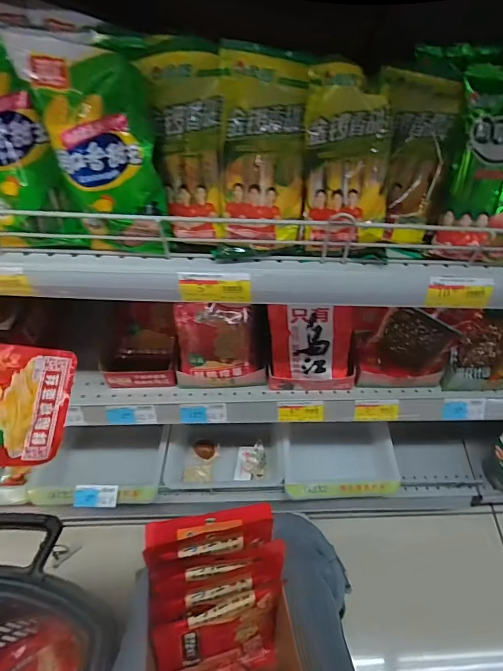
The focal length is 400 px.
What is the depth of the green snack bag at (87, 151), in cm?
37.7
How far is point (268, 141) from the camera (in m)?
0.396
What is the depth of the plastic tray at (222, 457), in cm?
88.4
